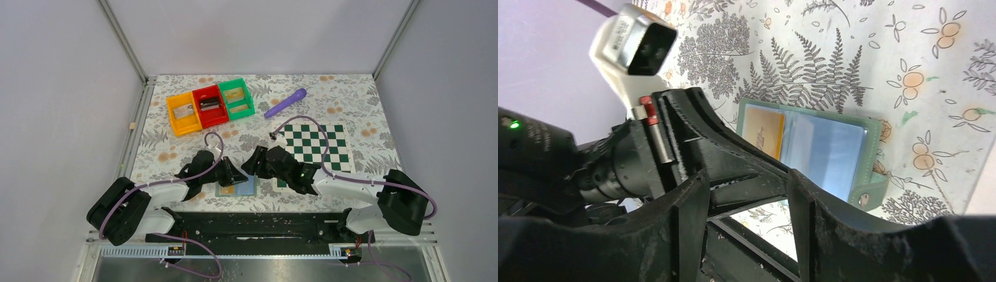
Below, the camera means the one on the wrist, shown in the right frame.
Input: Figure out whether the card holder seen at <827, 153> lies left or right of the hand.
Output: Right
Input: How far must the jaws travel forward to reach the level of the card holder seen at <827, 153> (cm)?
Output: 5.8 cm
